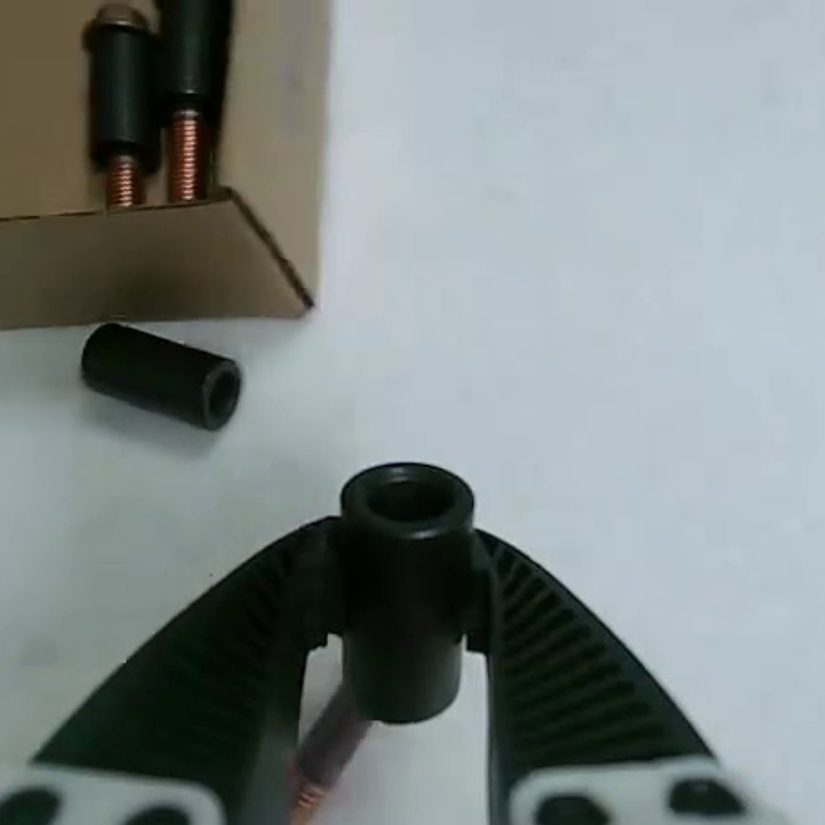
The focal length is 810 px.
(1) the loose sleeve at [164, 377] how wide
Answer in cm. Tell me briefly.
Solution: Around 1.7 cm across.
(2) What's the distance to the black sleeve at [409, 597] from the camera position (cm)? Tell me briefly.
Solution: It's about 12.2 cm away.
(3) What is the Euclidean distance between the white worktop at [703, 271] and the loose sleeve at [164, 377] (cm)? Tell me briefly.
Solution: I get 12.8 cm.
